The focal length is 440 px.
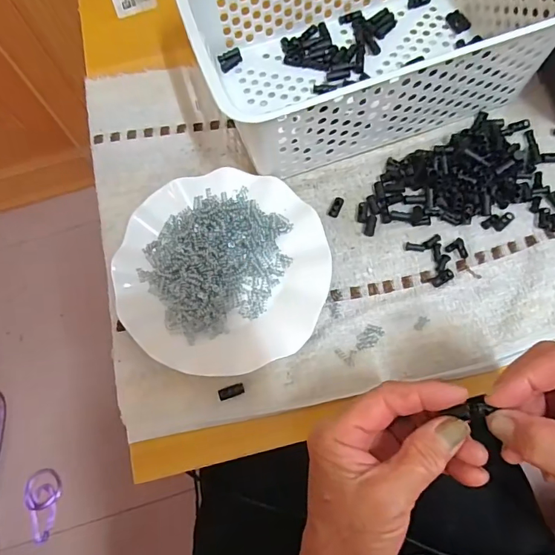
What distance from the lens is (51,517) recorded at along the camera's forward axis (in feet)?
2.59

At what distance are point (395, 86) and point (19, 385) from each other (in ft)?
2.88

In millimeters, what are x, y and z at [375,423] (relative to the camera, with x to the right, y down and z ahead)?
(56, 84, 255)

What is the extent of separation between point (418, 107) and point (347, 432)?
0.910 ft

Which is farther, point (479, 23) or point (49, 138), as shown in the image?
point (49, 138)

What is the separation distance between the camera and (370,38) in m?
0.47

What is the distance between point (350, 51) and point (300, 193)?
0.562 feet

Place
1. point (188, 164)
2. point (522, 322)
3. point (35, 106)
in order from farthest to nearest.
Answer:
point (35, 106) > point (188, 164) > point (522, 322)

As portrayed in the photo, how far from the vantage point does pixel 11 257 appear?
928 mm

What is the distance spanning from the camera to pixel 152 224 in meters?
0.40

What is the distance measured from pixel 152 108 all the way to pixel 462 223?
0.33 m

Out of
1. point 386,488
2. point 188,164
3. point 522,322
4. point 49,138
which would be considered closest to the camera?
point 386,488

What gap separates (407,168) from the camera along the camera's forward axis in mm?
411

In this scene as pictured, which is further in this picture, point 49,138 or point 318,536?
point 49,138

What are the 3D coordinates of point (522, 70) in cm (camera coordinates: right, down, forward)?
(21.1, -17.9, 38.0)

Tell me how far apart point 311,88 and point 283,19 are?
0.267ft

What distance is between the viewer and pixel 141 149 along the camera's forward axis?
1.472 feet

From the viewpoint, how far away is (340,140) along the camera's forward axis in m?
0.39

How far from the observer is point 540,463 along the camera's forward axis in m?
0.22

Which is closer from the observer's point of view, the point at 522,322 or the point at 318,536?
the point at 318,536

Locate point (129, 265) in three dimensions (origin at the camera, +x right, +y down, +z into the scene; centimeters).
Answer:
(-13.0, -1.1, 38.6)

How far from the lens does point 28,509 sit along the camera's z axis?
78.6cm

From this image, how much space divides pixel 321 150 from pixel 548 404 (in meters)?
0.26
